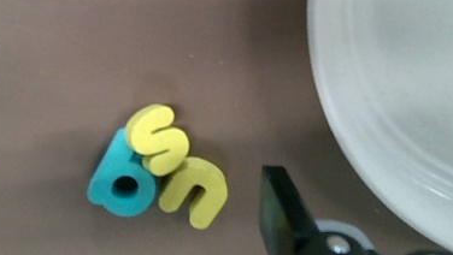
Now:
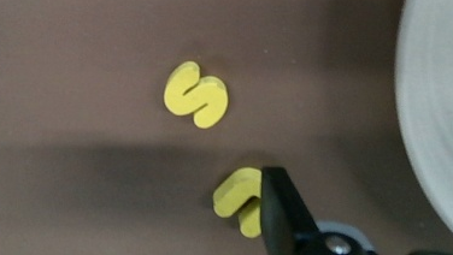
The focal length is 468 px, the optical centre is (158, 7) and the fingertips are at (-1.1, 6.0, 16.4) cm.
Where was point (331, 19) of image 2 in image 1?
[249, 14]
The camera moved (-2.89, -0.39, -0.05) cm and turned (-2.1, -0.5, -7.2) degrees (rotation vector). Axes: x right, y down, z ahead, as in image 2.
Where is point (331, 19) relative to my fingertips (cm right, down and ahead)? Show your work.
Same point in image 1: (249, 14)
Lens distortion: small
Without the rotation = (249, 14) rotated by (2.1, 0.5, 7.2) degrees = (253, 9)
Shift in x = 253 - 331 = -78 px
Pixels from centre = 253 - 158 = 95 px
Depth = (focal length · move right - pixels from centre · move ahead) / shift = (468 · (-2.89) - 95 · (-0.05)) / (-78) = (-1352.52 - (-4.75)) / (-78) = -1347.77 / (-78) = 17.3 cm
Right of the camera = (x - centre x) · depth / focal length = (331 - 158) · 17.3 / 468 = 6.4 cm
Down from the camera = (y - centre y) · depth / focal length = (19 - 7) · 17.3 / 468 = 0.4 cm
From the fingertips = (right, down, depth) - fingertips = (6.4, 0.4, 17.3) - (-1.1, 6.0, 16.4) = (7.5, -5.6, 0.9) cm
Between the fingers? no
